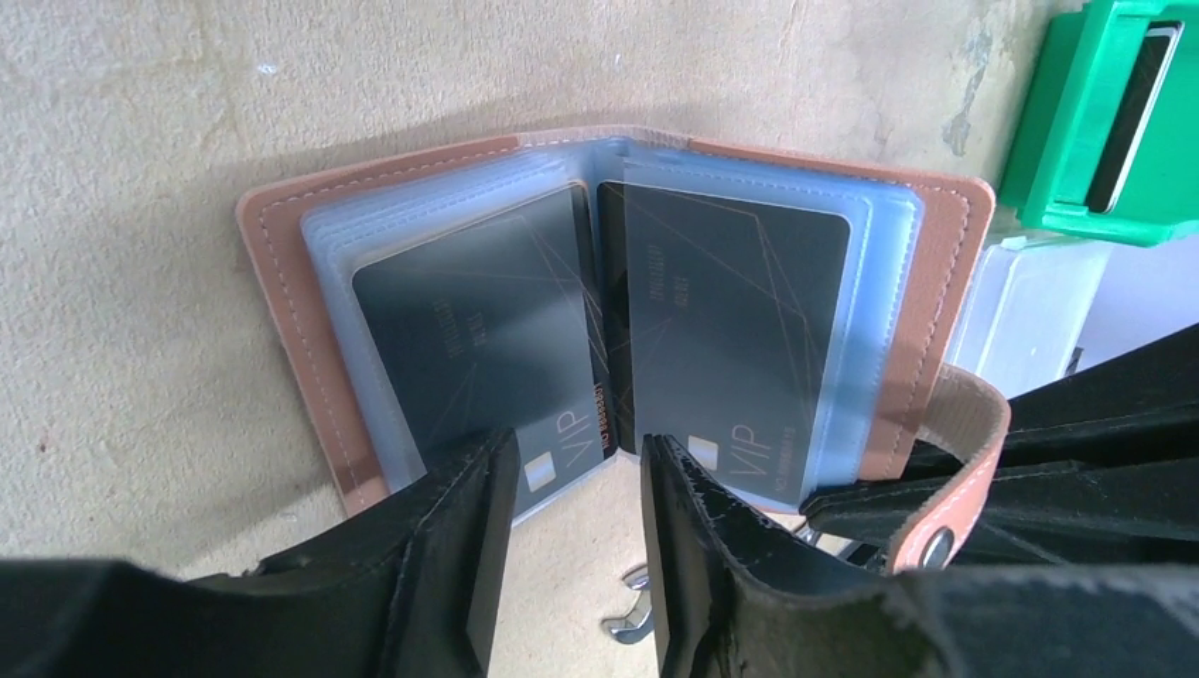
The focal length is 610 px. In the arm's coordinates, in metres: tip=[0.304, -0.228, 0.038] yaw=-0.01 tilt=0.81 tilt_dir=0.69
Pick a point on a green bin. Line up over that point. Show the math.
Green bin: at (1103, 127)
Going straight down, the gripper lands at: (546, 421)
Error right in the image ≈ 0.333 m
Error up in the image ≈ 0.073 m
Image right, in the arm's axes = (cos(yaw), sin(yaw)) = (cos(-0.01), sin(-0.01)) = (1.000, -0.010)
Image up, in the arm's axes = (-sin(yaw), cos(yaw)) = (0.010, 1.000)
Move = error right × image right + error up × image up = 0.333 × (1.000, -0.010) + 0.073 × (0.010, 1.000) = (0.334, 0.070) m
New position = tip + move = (0.304, -0.228) + (0.334, 0.070) = (0.638, -0.158) m
Length of the move = √(0.334² + 0.070²) = 0.341 m
Already lined up (within 0.02 m)? 0.341 ≥ 0.02, so no
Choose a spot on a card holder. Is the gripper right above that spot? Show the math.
Card holder: at (290, 324)
Going straight down, the gripper lands at: (546, 421)
Error right in the image ≈ -0.054 m
Error up in the image ≈ 0.035 m
Image right, in the arm's axes = (cos(yaw), sin(yaw)) = (cos(-0.01), sin(-0.01)) = (1.000, -0.010)
Image up, in the arm's axes = (-sin(yaw), cos(yaw)) = (0.010, 1.000)
Move = error right × image right + error up × image up = -0.054 × (1.000, -0.010) + 0.035 × (0.010, 1.000) = (-0.054, 0.036) m
New position = tip + move = (0.304, -0.228) + (-0.054, 0.036) = (0.250, -0.192) m
Length of the move = √((-0.054)² + 0.036²) = 0.065 m
Lined up (within 0.02 m)? 0.065 ≥ 0.02, so no
